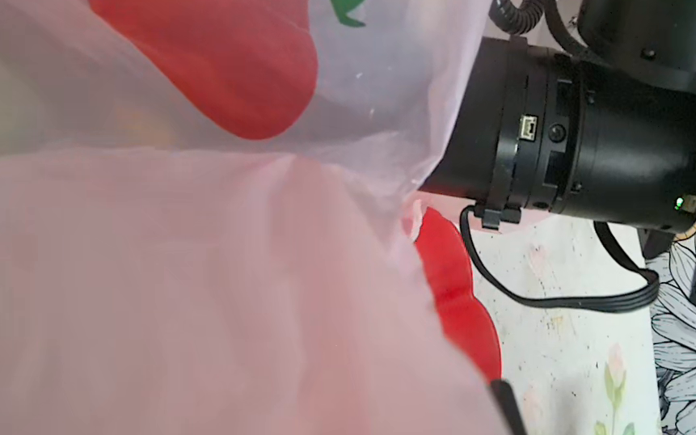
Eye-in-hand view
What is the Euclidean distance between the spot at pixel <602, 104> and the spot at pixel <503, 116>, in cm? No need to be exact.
3
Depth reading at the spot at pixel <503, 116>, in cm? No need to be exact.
17
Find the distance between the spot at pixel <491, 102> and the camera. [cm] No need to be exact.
17
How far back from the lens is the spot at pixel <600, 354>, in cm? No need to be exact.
61
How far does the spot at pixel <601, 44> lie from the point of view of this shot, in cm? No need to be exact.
15
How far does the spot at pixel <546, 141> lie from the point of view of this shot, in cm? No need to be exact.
17
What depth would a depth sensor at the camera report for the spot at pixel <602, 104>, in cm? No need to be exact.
16
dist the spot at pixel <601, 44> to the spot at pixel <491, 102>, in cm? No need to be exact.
4
